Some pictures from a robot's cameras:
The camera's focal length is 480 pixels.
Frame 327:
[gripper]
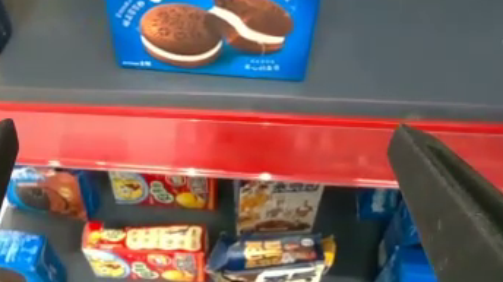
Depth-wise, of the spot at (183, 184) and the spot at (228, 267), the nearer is the spot at (228, 267).
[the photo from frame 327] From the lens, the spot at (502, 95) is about 0.28 m away.
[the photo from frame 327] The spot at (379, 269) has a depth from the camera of 0.64 m.
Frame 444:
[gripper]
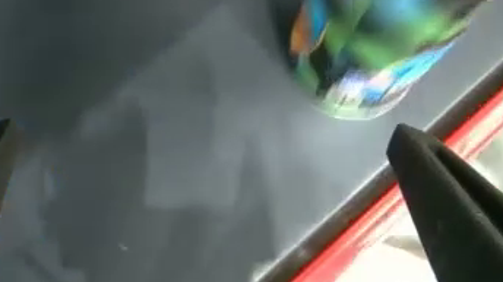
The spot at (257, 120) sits 0.24 m from the camera.
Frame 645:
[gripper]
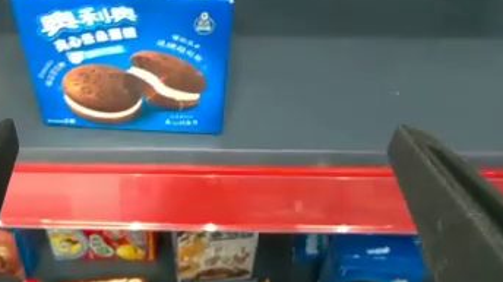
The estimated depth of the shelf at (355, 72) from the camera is 0.35 m.
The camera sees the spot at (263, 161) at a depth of 0.28 m.
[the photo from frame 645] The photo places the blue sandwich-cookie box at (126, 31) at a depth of 0.24 m.
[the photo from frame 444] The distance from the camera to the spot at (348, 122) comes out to 0.25 m.
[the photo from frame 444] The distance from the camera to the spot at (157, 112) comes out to 0.24 m.
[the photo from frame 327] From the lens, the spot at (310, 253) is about 0.49 m away.
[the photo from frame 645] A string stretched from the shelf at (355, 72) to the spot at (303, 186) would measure 0.10 m.
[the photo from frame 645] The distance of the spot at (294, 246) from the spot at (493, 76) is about 0.41 m.
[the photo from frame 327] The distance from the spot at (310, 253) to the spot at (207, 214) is 0.21 m.
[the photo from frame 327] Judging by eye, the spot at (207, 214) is 0.66 m from the camera.
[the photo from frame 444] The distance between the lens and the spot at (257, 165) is 0.24 m.
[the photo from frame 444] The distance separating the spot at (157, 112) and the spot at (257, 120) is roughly 0.05 m.
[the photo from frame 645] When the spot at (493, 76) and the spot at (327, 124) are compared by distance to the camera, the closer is the spot at (327, 124).
